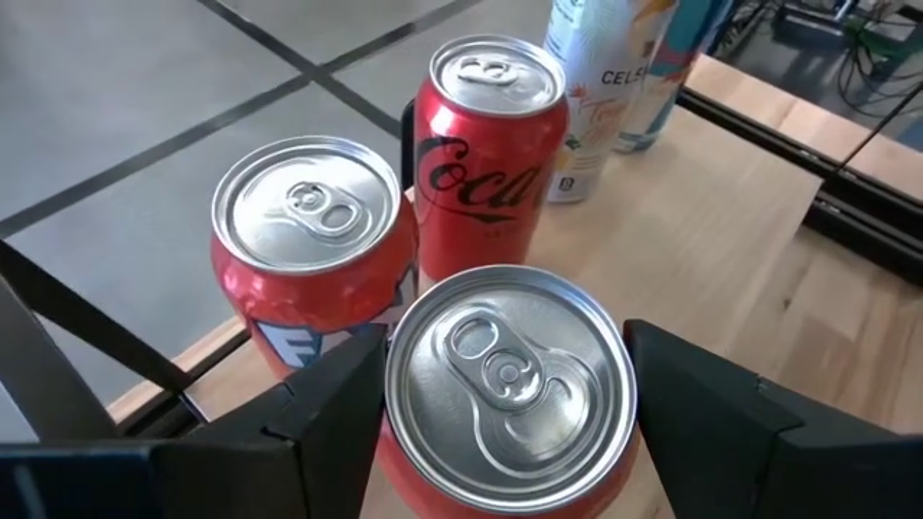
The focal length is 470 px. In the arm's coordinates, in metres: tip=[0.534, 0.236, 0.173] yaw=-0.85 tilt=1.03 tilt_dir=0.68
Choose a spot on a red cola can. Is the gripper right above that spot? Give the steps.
Red cola can: at (508, 440)
Spot straight below the gripper: (507, 344)
Gap right in the image ≈ -0.002 m
Gap up in the image ≈ -0.025 m
Image right, in the arm's axes = (cos(yaw), sin(yaw)) = (cos(-0.85), sin(-0.85)) = (0.660, -0.751)
Image up, in the arm's axes = (-sin(yaw), cos(yaw)) = (0.751, 0.660)
Move = gap right × image right + gap up × image up = -0.002 × (0.660, -0.751) + (-0.025) × (0.751, 0.660) = (-0.020, -0.015) m
New position = tip + move = (0.534, 0.236) + (-0.020, -0.015) = (0.514, 0.221) m
Distance to move = √((-0.020)² + (-0.015)²) = 0.025 m
Lined up (within 0.02 m)? 0.025 ≥ 0.02, so no
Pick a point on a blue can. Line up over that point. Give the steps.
Blue can: at (639, 131)
Spot straight below the gripper: (507, 344)
Gap right in the image ≈ 0.116 m
Gap up in the image ≈ 0.219 m
Image right, in the arm's axes = (cos(yaw), sin(yaw)) = (cos(-0.85), sin(-0.85)) = (0.660, -0.751)
Image up, in the arm's axes = (-sin(yaw), cos(yaw)) = (0.751, 0.660)
Move = gap right × image right + gap up × image up = 0.116 × (0.660, -0.751) + 0.219 × (0.751, 0.660) = (0.241, 0.057) m
New position = tip + move = (0.534, 0.236) + (0.241, 0.057) = (0.775, 0.293) m
Distance to move = √(0.241² + 0.057²) = 0.248 m
Already lined up (within 0.02 m)? 0.248 ≥ 0.02, so no
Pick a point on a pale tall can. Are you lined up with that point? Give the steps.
Pale tall can: at (603, 35)
Spot straight below the gripper: (507, 344)
Gap right in the image ≈ 0.053 m
Gap up in the image ≈ 0.159 m
Image right, in the arm's axes = (cos(yaw), sin(yaw)) = (cos(-0.85), sin(-0.85)) = (0.660, -0.751)
Image up, in the arm's axes = (-sin(yaw), cos(yaw)) = (0.751, 0.660)
Move = gap right × image right + gap up × image up = 0.053 × (0.660, -0.751) + 0.159 × (0.751, 0.660) = (0.154, 0.065) m
New position = tip + move = (0.534, 0.236) + (0.154, 0.065) = (0.688, 0.301) m
Distance to move = √(0.154² + 0.065²) = 0.167 m
Lined up (within 0.02 m)? 0.167 ≥ 0.02, so no
